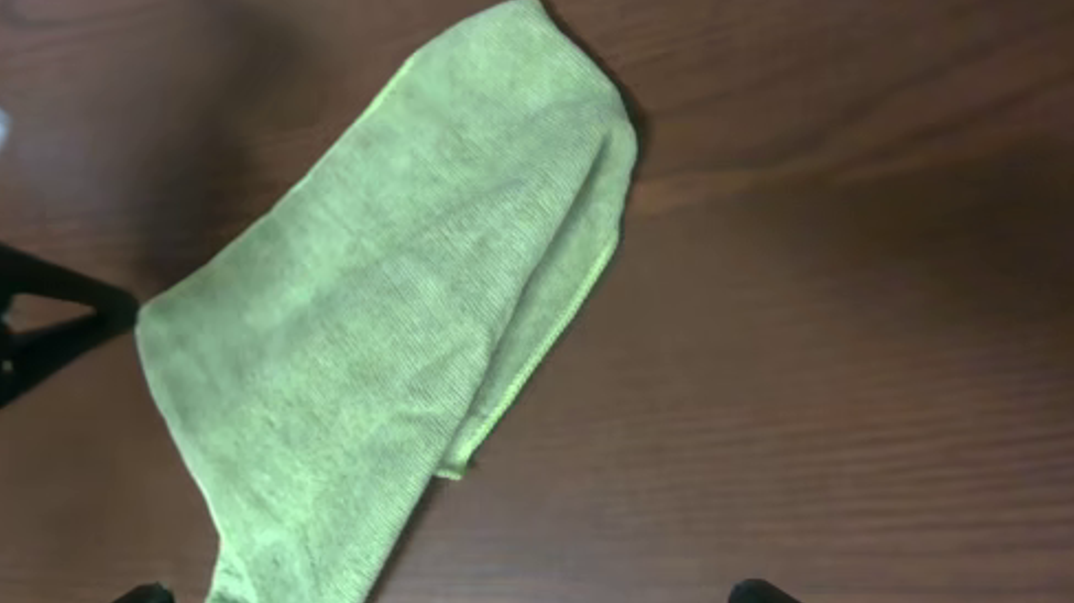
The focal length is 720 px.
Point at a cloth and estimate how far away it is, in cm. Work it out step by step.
Position in the image: (344, 348)
Edge pixels: (213, 521), (555, 29)
Apparent span = sqrt((555 - 213)^2 + (521 - 29)^2) = 599 px
Actual span: about 29.4 cm
Depth = focal length * actual span / apparent span = 720 * 29.4 / 599 = 35.3 cm
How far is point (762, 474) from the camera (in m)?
0.282
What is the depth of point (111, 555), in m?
0.386
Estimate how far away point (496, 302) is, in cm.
30.6
